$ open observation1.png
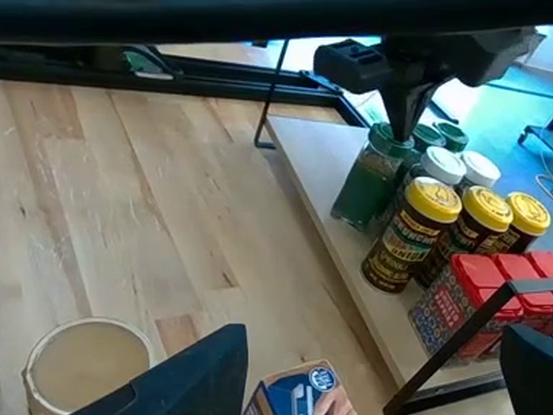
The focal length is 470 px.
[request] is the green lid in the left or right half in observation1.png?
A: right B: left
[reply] A
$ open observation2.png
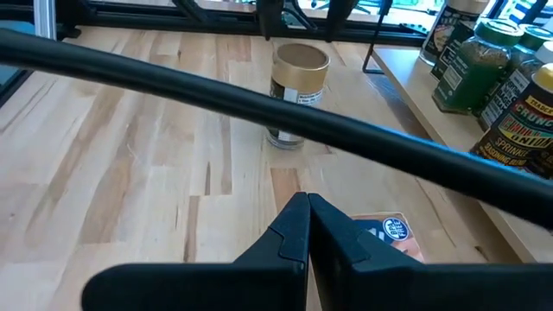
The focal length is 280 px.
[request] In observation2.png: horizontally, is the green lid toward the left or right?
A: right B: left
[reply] A
